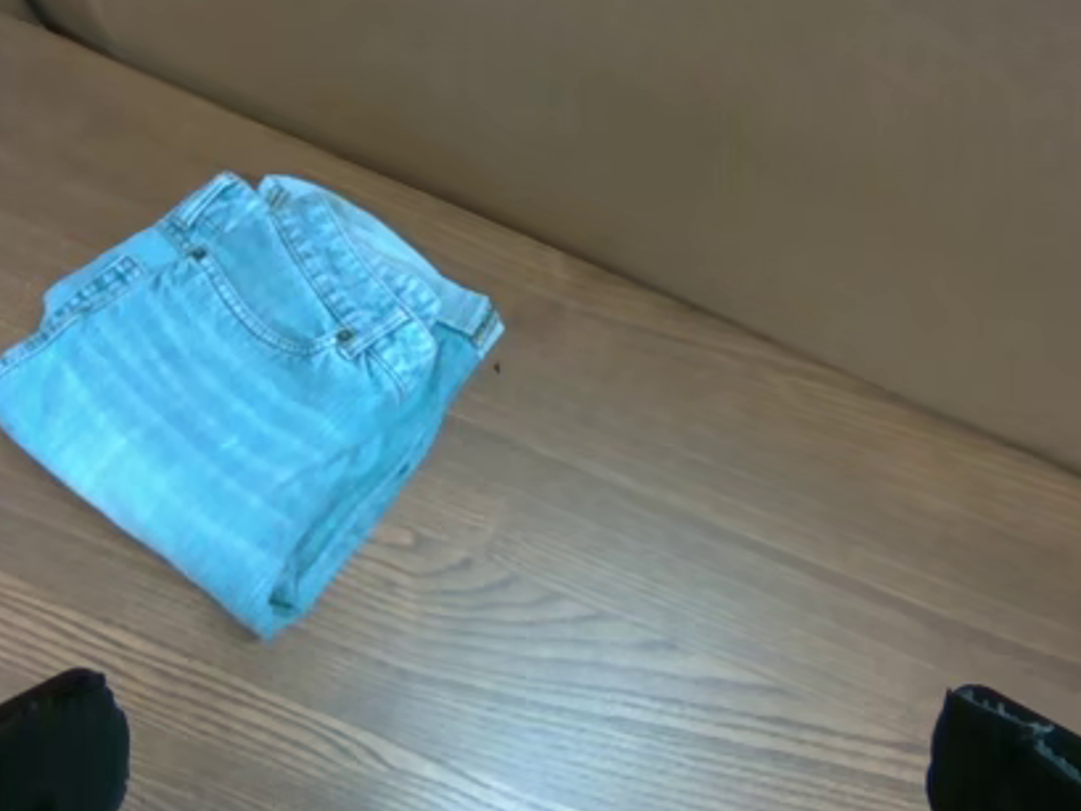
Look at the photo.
### Please check if the denim seen at column 228, row 384's width goes beyond 0.1 m. (Y/N)
Y

